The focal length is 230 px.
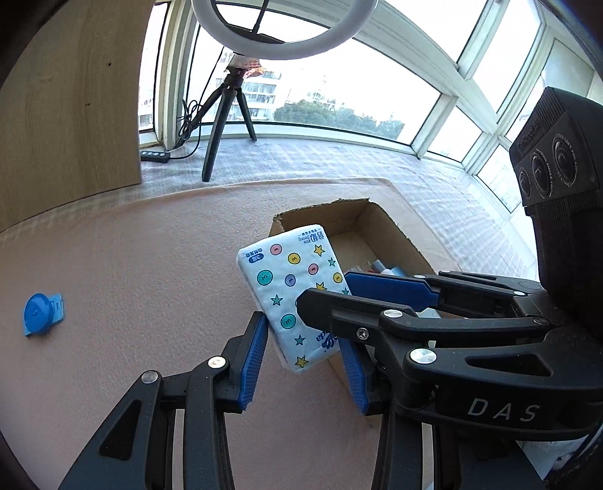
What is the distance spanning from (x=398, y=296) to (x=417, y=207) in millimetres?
481

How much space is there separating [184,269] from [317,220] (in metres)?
0.175

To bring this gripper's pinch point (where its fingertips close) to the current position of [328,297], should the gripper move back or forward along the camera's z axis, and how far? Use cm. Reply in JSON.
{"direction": "back", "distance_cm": 3.5}

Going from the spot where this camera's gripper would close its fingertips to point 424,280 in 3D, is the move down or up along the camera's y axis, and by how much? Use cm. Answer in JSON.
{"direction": "up", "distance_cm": 2.2}

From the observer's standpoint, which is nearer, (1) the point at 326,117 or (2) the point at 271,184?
(2) the point at 271,184

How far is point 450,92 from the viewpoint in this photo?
570 mm

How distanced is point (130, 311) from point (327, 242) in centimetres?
21.4

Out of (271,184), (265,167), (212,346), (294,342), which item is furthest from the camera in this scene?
(265,167)

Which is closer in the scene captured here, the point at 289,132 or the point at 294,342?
the point at 294,342

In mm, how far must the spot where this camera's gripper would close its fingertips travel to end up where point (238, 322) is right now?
121

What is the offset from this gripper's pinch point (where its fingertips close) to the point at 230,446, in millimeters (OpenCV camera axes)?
(-64, 134, 18)

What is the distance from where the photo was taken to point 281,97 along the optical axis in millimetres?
469

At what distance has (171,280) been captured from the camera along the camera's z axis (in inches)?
8.94

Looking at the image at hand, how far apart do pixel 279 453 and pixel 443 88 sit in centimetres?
103.0

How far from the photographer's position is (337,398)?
20.5cm

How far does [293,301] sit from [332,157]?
500 mm

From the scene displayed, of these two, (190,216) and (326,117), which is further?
(326,117)

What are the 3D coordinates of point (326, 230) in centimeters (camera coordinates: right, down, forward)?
(3.3, -3.8, 32.3)

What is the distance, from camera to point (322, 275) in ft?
0.412

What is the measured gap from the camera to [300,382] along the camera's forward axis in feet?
0.681

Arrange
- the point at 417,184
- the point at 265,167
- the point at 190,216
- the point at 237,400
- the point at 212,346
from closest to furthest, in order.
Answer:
the point at 237,400, the point at 212,346, the point at 190,216, the point at 265,167, the point at 417,184

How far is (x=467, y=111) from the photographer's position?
70.6 cm

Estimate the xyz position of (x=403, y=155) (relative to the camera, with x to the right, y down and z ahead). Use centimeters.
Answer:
(37.9, -38.2, 75.7)

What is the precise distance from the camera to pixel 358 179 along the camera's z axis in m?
0.488

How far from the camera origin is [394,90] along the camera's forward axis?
0.563m

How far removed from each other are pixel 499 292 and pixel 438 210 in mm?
576

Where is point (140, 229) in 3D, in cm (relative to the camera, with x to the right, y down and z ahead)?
(-21.3, -3.6, 25.0)
